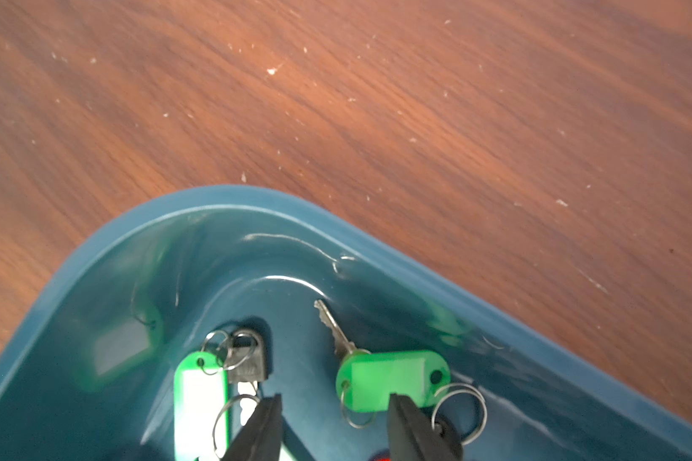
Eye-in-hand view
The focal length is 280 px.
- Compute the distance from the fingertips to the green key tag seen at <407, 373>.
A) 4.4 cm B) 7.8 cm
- A
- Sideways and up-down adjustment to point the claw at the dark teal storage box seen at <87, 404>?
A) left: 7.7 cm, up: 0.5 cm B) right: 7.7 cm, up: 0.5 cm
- A
